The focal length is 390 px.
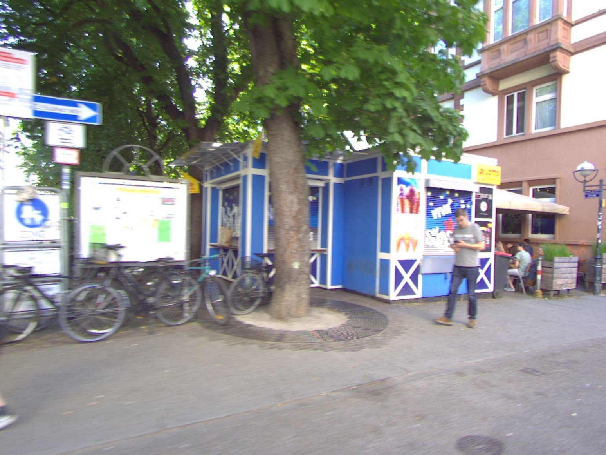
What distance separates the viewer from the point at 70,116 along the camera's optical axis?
5.04 m

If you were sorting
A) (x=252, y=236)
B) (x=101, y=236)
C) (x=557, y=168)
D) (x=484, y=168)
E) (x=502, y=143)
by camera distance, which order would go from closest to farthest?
(x=101, y=236), (x=252, y=236), (x=484, y=168), (x=557, y=168), (x=502, y=143)

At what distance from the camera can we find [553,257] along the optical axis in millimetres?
10161

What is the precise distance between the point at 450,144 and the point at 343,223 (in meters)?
3.37

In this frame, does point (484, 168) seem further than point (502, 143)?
No

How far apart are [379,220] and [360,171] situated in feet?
3.93

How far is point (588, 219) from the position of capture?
13162 mm

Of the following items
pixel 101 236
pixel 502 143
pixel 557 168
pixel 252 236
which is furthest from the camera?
pixel 502 143

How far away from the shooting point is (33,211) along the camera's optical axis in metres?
4.78

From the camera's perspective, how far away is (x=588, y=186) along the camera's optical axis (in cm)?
1292

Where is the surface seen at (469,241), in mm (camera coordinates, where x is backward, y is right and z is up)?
(-6126, 2611, -207)

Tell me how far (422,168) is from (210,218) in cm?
544

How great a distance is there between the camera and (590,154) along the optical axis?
13.1 metres

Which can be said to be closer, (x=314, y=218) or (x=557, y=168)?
(x=314, y=218)

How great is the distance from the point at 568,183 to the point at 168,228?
13913 mm

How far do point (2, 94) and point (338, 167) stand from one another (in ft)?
20.3

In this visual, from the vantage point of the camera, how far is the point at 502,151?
15.7 metres

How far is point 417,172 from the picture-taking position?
7917 mm

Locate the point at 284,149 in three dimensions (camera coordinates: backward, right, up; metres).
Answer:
(-6.00, -0.30, 1.16)

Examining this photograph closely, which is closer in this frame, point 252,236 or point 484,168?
point 252,236

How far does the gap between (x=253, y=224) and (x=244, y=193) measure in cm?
64

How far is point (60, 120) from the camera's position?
4.96 m

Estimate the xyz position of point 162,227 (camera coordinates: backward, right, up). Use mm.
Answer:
(-5470, -2013, 4)
